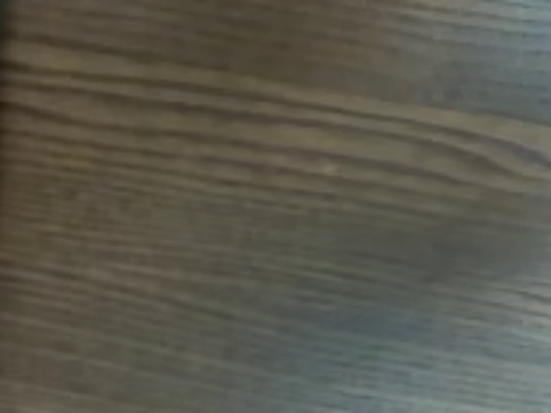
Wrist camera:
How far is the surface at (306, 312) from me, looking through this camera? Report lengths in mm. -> 311
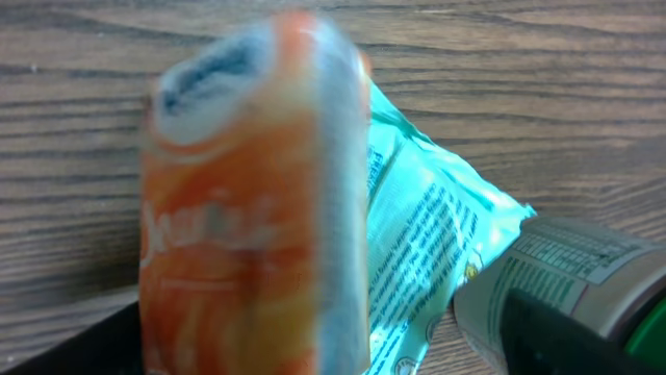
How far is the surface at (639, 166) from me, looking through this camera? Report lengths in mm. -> 156
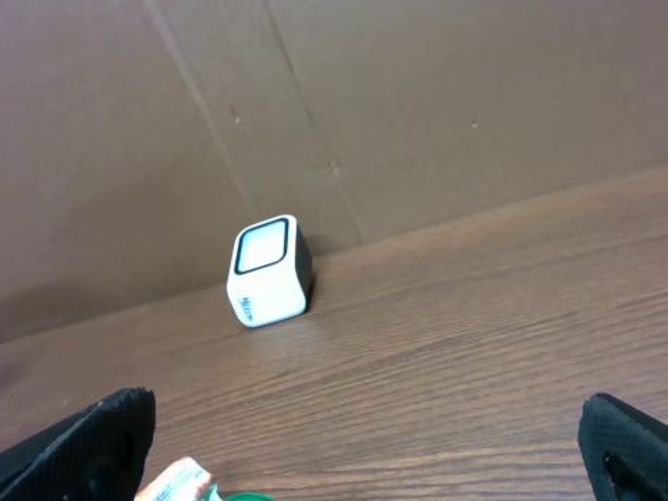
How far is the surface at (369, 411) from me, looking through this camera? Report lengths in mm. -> 359
